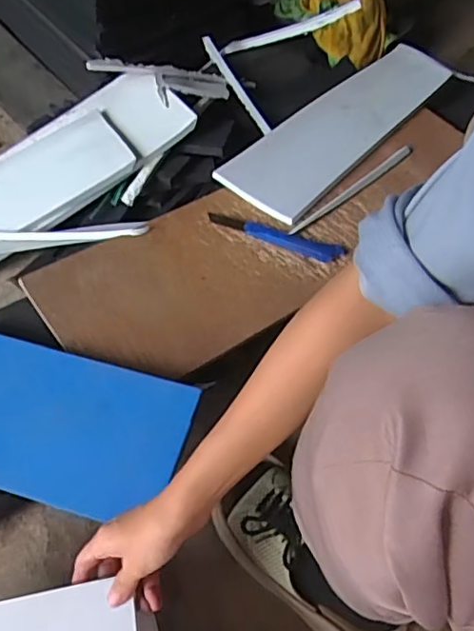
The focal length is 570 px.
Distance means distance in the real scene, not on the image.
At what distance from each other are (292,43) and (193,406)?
70.0 cm

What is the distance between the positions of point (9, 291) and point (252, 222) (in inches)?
13.64

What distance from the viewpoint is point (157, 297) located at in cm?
71.0

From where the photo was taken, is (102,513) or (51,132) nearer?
(102,513)

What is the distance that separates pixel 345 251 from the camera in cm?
75.1

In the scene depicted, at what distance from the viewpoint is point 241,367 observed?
0.727 meters

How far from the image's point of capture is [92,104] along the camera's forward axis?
860mm

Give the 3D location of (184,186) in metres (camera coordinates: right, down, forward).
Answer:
(-0.078, -0.193, 0.847)

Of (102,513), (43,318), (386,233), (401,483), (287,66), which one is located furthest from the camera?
(287,66)

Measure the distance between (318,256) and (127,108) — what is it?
0.369 meters

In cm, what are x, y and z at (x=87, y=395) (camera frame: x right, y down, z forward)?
(-15.9, 8.5, 61.1)

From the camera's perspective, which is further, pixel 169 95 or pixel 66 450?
pixel 169 95

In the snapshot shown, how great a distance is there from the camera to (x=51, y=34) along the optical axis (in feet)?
3.089

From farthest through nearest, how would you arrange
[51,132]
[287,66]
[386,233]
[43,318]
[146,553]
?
1. [287,66]
2. [51,132]
3. [43,318]
4. [146,553]
5. [386,233]

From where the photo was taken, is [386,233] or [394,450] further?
[386,233]

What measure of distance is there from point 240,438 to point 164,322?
30.1 centimetres

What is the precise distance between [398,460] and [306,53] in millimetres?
940

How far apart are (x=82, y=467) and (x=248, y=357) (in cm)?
24.3

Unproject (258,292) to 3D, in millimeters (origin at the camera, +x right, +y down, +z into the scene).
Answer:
(28, -29, 720)

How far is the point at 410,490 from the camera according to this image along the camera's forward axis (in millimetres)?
237

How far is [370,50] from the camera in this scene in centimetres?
108.0

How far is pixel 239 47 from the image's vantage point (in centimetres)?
99.7

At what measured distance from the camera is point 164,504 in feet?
1.411
